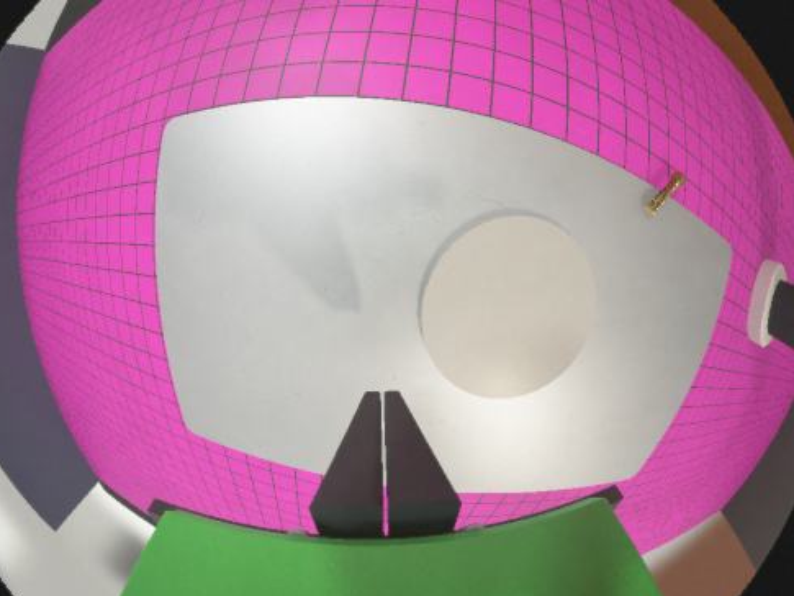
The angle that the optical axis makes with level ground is 74°.
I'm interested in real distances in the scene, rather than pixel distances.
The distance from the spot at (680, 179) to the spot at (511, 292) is 13.8cm.
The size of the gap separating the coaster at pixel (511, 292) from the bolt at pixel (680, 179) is 5.5cm.
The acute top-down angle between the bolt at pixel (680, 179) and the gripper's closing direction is 39°.
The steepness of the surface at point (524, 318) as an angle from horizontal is 0°.
